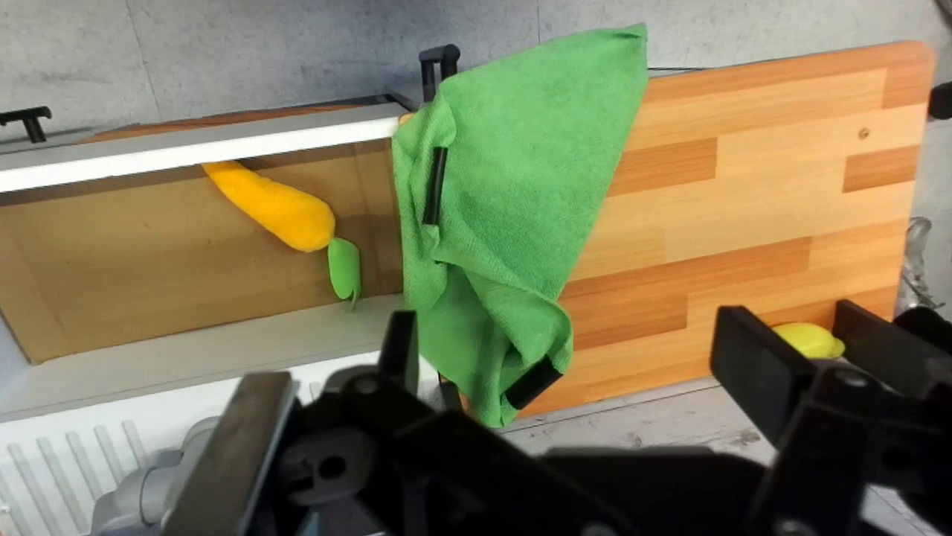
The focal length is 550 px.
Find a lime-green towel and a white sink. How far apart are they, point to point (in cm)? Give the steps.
Lime-green towel: at (520, 194), depth ≈ 35.8 cm
White sink: at (185, 154), depth ≈ 34.9 cm
Difference in the image plane ≈ 21.7 cm
Depth difference = 35.8 − 34.9 = 0.9 cm
Total distance = √(difference in the image plane² + depth difference²) = √(21.7² + 0.9²) = 21.7 cm
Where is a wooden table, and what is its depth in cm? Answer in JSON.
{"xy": [744, 246], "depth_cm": 42.3}
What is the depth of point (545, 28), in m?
0.880
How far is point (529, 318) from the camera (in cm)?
35.0
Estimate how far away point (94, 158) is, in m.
0.342
